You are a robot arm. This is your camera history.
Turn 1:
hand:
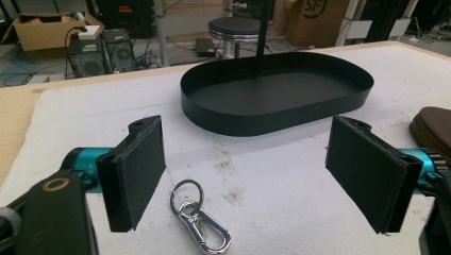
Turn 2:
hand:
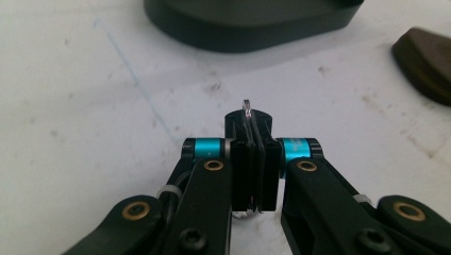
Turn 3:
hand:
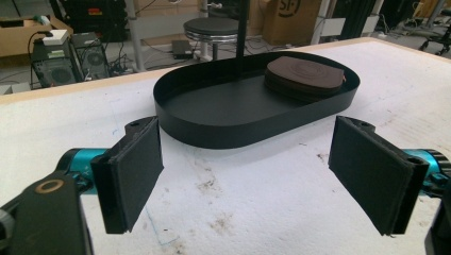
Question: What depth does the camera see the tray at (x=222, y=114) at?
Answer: The tray at (x=222, y=114) lies at roughly 28.7 centimeters from the camera.

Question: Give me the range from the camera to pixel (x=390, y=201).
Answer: The scene depth at pixel (x=390, y=201) is 7.2 centimeters.

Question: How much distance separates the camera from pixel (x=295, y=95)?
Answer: The range from the camera to pixel (x=295, y=95) is 32.5 centimeters.

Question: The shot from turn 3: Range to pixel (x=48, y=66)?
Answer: From the lens, pixel (x=48, y=66) is about 111.0 centimeters away.

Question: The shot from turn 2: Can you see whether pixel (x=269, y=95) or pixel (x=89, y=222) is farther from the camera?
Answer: Of pixel (x=269, y=95) and pixel (x=89, y=222), the camera is farther from pixel (x=269, y=95).

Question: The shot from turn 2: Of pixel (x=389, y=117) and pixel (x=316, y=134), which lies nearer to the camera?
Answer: Of the two, pixel (x=389, y=117) and pixel (x=316, y=134), the one nearest the camera is pixel (x=316, y=134).

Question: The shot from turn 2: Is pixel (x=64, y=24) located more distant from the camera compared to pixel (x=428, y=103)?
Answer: no

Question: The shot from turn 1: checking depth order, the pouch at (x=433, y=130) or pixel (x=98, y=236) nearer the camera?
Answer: Depth-wise, of the pouch at (x=433, y=130) and pixel (x=98, y=236), the nearer is pixel (x=98, y=236).

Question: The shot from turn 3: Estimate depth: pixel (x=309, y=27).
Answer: Pixel (x=309, y=27) has a depth from the camera of 257.2 centimeters.

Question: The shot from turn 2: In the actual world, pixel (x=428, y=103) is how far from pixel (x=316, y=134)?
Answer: The direct distance between pixel (x=428, y=103) and pixel (x=316, y=134) works out to 15.4 centimeters.

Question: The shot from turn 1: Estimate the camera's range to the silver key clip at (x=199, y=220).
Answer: The camera is separated from the silver key clip at (x=199, y=220) by 18.2 centimeters.

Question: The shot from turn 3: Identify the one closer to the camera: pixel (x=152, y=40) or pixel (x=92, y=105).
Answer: Of the two, pixel (x=152, y=40) and pixel (x=92, y=105), the one nearest the camera is pixel (x=92, y=105).

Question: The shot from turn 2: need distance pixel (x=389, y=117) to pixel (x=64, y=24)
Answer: The distance separating pixel (x=389, y=117) and pixel (x=64, y=24) is roughly 30.4 centimeters.

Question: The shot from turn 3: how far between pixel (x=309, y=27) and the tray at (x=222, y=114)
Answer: Straight-line distance, pixel (x=309, y=27) to the tray at (x=222, y=114): 271.1 centimeters.

